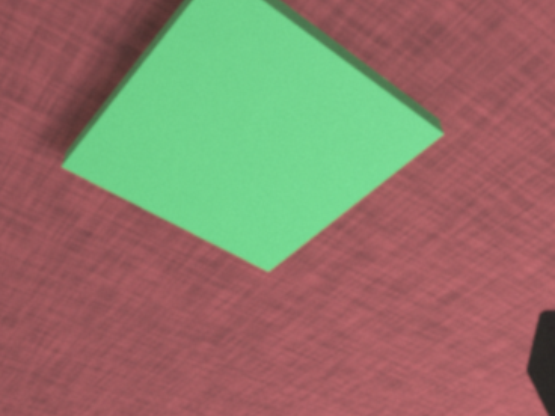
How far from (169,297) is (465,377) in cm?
15.4

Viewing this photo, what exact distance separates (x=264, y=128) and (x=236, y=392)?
178mm

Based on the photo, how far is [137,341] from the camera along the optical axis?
306mm

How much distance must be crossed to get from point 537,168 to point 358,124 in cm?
7.1

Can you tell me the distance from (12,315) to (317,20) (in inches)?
7.47

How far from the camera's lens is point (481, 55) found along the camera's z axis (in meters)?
0.201

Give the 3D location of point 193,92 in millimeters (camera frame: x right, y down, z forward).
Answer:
(-25, -34, 199)

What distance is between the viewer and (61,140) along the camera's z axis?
221mm

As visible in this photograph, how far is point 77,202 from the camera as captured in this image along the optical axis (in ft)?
0.793

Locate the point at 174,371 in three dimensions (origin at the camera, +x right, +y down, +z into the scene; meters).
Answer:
(-0.050, 0.080, 0.325)

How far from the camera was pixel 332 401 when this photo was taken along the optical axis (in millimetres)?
349

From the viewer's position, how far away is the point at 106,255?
0.862 feet

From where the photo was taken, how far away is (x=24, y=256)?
26.3 cm

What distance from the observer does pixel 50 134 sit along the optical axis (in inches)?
8.62
